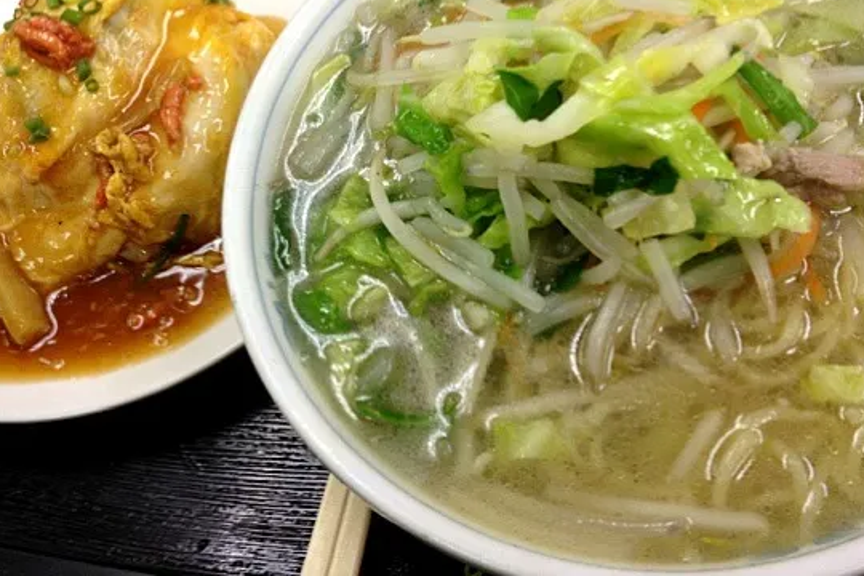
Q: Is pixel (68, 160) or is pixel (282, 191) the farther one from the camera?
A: pixel (68, 160)
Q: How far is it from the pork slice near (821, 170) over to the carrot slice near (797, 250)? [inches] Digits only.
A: 0.9
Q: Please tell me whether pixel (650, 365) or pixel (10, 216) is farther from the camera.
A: pixel (10, 216)
